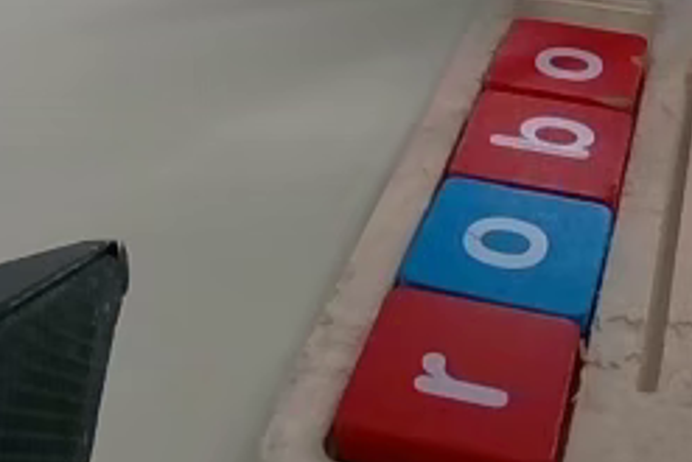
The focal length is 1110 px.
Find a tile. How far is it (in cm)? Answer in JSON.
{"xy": [458, 396], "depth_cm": 16.3}
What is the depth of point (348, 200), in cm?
21.3
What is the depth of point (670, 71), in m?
0.249
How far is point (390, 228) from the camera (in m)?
0.199
